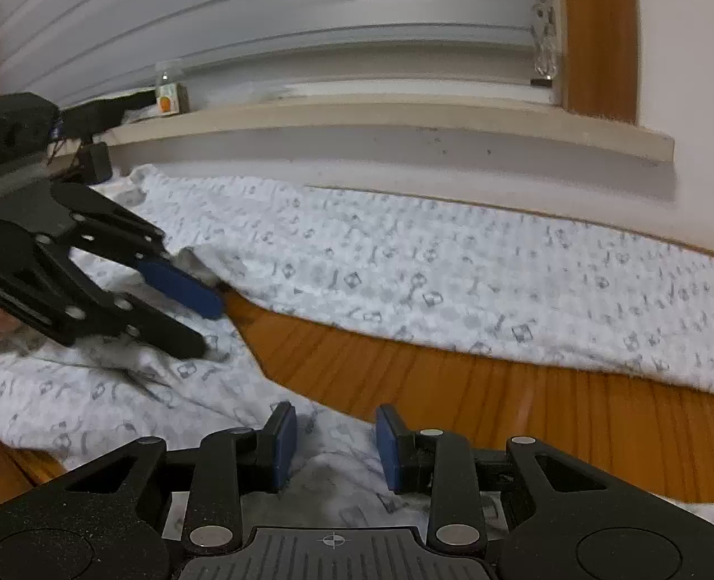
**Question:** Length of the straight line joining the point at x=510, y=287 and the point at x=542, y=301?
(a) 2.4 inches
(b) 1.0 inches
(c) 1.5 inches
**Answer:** b

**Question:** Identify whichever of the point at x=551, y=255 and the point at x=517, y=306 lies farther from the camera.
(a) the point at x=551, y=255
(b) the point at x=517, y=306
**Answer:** a

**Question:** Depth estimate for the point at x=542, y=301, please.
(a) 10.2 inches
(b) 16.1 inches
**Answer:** a

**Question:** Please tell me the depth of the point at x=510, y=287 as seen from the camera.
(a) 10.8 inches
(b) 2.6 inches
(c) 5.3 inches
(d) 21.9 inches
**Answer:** a

